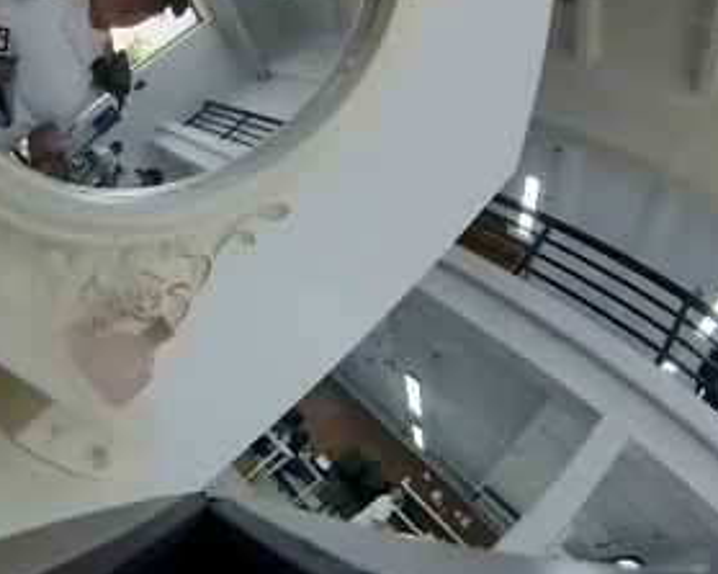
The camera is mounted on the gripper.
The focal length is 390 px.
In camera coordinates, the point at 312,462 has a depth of 5.999 m.
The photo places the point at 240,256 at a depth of 0.518 m.
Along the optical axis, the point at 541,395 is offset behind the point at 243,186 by 2.720 m.
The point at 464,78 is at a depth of 0.763 m.
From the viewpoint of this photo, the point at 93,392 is 0.327 m away.
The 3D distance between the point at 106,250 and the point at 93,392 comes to 0.157 m.
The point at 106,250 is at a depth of 0.355 m.
